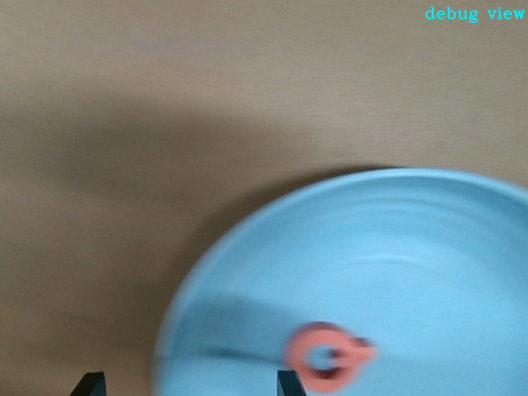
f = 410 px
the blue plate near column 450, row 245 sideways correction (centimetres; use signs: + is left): -10.9
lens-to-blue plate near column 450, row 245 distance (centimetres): 17.2
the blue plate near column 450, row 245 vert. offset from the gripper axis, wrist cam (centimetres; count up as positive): +5.5
